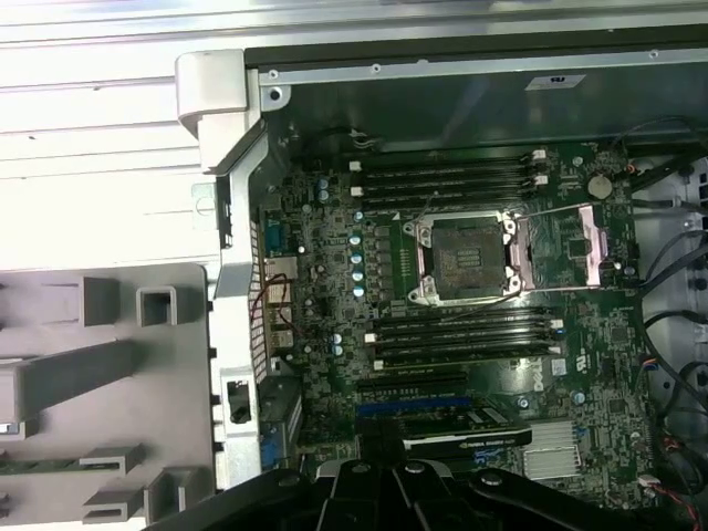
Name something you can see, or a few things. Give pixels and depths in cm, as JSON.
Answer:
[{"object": "socket", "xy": [462, 259], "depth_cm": 35.8}]

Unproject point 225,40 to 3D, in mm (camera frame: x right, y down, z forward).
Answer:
(-113, -202, 381)

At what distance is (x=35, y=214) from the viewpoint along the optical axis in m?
0.371

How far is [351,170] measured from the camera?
0.347m

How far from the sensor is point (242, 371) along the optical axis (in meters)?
0.204

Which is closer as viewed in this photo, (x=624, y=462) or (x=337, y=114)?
(x=337, y=114)

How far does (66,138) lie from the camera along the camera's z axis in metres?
0.375

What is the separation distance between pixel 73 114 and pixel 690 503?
598mm

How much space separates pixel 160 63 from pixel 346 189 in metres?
0.200

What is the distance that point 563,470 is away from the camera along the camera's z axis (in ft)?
1.157

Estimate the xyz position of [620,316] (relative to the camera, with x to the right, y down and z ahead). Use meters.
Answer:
(0.222, 0.038, 0.361)

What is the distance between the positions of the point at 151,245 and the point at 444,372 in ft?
0.881

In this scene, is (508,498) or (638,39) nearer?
(508,498)

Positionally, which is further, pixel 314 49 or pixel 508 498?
pixel 314 49

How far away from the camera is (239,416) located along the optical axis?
0.664 feet

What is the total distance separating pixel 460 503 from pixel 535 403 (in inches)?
11.64

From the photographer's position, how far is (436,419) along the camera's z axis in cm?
31.4

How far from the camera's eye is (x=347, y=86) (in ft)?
0.723
